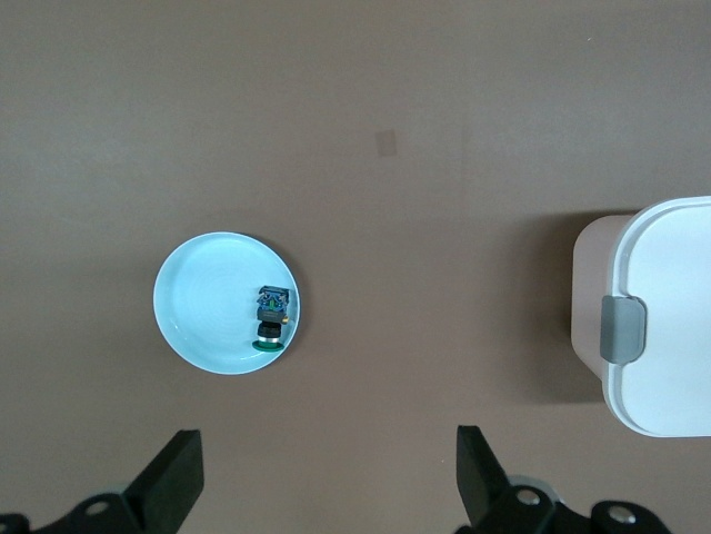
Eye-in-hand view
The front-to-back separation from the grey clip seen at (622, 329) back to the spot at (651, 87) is 11 centimetres.
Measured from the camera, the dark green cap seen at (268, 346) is 54 centimetres away.
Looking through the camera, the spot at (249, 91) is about 51 centimetres away.
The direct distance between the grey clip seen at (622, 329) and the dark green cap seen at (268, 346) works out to 39 centimetres.
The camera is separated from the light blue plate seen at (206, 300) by 56 centimetres.
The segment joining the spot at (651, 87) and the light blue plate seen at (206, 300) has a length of 61 centimetres.
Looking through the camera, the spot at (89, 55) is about 51 centimetres away.
